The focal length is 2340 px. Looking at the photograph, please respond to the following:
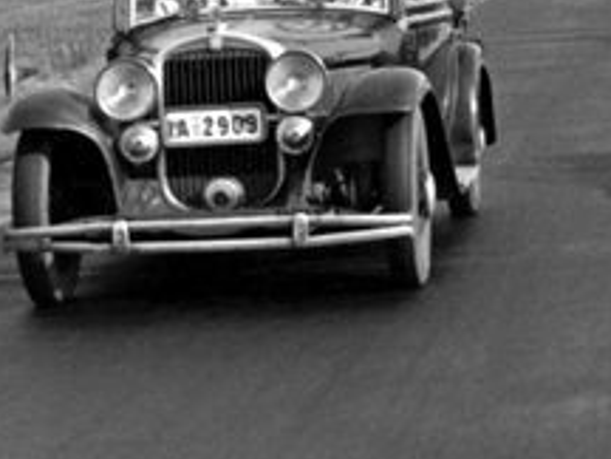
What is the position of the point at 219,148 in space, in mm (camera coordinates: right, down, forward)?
(-387, -361, 10469)

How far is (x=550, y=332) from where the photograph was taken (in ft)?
30.3

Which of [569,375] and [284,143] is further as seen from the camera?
[284,143]

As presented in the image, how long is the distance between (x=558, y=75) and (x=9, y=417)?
1612 cm

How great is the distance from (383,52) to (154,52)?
1.31 meters

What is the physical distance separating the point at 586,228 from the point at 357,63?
1869 millimetres

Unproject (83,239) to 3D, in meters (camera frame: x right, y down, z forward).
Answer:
(-0.97, 0.04, 10.15)

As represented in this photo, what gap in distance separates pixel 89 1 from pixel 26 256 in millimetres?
35523

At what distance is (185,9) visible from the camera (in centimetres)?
1208

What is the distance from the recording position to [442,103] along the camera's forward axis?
1203 centimetres

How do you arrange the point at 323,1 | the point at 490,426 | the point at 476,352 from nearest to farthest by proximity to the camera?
the point at 490,426, the point at 476,352, the point at 323,1

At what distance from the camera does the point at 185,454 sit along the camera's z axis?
7221 millimetres

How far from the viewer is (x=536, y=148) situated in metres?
16.5

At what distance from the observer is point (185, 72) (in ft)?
34.7

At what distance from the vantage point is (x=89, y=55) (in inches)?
1120

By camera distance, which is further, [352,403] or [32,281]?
[32,281]

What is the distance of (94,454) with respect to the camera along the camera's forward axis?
7.28 m

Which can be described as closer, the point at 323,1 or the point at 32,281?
the point at 32,281

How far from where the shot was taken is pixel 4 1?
166 feet

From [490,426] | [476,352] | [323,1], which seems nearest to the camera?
[490,426]

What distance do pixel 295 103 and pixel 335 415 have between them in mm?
2869

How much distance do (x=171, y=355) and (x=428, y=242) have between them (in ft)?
6.56

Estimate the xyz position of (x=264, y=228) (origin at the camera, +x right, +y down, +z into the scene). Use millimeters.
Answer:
(-177, -6, 10087)
